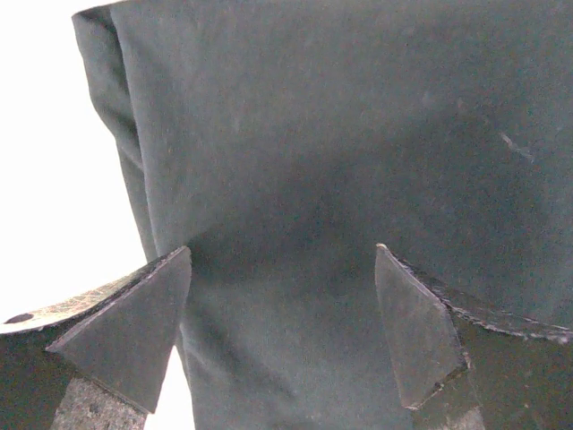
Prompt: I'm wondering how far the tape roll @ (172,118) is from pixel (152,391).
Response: Tape roll not found

